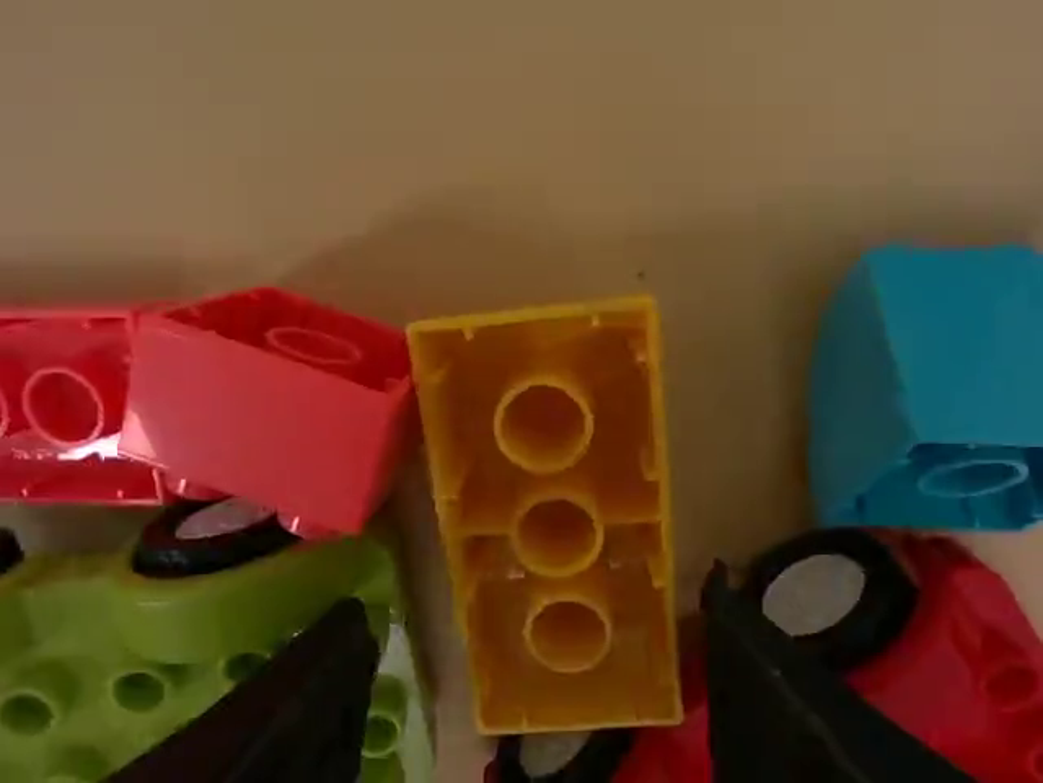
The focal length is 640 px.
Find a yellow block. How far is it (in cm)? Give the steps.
Pixel: (563, 521)
Edges: (440, 525), (669, 509)
Size in pixels = √((669 − 440)² + (525 − 509)²) = 230 px
Physical size ≈ 3.2 cm
Depth = focal length × physical size ÷ size in pixels = 640 × 3.2 ÷ 230 = 8.9 cm
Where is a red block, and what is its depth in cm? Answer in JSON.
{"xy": [271, 408], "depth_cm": 7.7}
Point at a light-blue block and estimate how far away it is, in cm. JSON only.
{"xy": [954, 385], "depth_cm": 7.7}
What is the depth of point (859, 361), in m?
0.088
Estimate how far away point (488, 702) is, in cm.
9.7
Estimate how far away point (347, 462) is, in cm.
7.9
